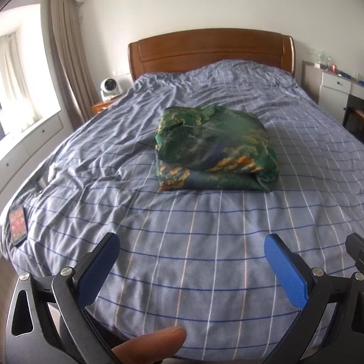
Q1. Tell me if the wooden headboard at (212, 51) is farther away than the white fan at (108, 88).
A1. no

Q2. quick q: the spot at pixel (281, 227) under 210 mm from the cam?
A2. no

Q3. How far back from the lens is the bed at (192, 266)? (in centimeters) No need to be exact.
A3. 25 cm

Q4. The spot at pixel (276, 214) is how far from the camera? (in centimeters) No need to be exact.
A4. 29 cm

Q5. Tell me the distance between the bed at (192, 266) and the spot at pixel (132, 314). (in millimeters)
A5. 129 mm

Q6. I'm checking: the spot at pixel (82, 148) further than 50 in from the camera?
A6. no

